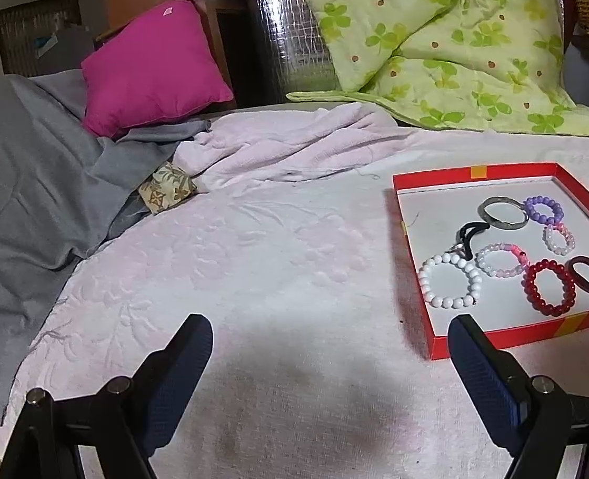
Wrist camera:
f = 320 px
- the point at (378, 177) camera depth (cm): 51
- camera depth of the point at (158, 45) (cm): 65
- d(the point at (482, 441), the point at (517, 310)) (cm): 13
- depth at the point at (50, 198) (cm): 51
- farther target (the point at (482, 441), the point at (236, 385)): point at (236, 385)
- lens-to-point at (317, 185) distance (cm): 52
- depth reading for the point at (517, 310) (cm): 23
